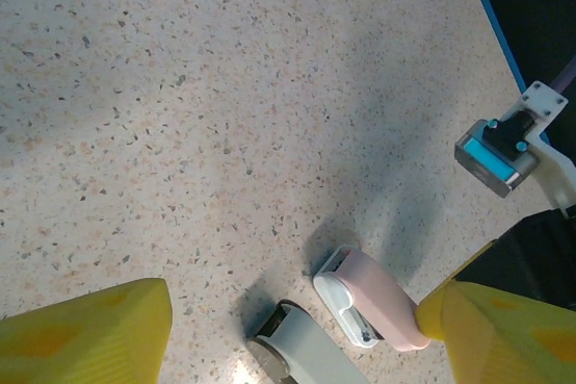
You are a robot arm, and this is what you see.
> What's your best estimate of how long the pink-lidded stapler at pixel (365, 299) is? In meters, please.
About 0.065 m.
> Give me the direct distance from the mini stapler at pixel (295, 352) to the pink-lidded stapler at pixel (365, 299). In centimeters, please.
About 5.0 cm.
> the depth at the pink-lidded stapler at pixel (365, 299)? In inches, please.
About 8.6 in.
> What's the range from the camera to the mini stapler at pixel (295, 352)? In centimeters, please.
About 18.6 cm.
